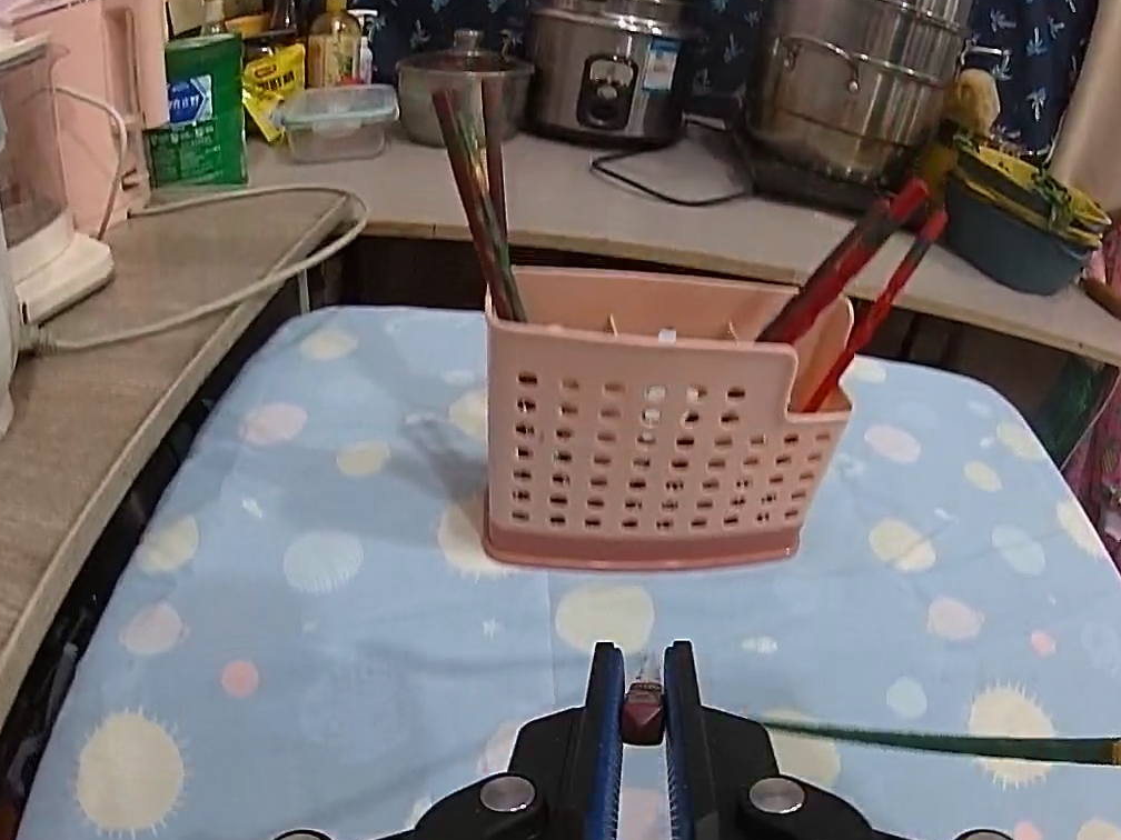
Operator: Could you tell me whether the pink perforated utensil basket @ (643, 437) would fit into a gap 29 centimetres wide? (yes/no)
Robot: yes
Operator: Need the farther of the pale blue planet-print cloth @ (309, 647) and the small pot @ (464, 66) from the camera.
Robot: the small pot
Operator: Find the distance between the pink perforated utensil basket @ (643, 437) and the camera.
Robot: roughly 32.6 centimetres
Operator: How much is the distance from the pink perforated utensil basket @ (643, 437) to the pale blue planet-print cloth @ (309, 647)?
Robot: roughly 19.7 centimetres
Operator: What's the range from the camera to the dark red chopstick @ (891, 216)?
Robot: roughly 26.2 centimetres
